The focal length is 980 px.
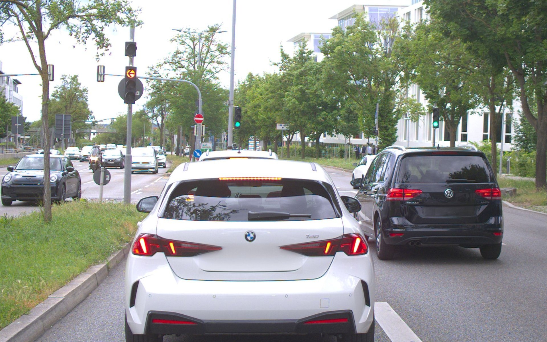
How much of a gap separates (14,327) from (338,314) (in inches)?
108

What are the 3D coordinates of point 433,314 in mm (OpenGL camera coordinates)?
(1568, -1410, -9445)

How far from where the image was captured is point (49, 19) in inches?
556

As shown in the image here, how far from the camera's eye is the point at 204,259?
6.47 metres

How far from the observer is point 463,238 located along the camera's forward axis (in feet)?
41.7

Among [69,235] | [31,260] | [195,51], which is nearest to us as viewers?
[31,260]

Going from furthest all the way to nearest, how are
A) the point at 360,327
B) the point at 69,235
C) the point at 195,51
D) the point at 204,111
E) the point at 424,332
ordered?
1. the point at 195,51
2. the point at 204,111
3. the point at 69,235
4. the point at 424,332
5. the point at 360,327

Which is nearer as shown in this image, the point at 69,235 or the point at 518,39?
the point at 69,235

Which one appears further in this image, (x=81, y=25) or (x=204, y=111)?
(x=204, y=111)

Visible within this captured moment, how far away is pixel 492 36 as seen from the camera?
32.3 meters

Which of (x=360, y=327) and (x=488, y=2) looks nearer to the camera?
(x=360, y=327)

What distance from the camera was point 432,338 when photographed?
8186mm

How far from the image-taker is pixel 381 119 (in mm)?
64956

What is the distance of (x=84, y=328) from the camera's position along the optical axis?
854 cm

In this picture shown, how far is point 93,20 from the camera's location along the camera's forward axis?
16077 mm

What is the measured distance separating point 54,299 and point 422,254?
5.63m

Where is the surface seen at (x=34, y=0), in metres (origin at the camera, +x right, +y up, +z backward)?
(-3.97, 2.76, -16.29)

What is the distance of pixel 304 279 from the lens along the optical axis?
21.4ft

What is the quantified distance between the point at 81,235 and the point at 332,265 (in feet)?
26.7

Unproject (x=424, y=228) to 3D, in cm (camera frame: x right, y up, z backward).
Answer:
(200, -79, -1276)

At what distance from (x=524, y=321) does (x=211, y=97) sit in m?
59.3

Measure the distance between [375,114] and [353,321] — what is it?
6828 cm

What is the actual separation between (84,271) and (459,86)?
118 ft
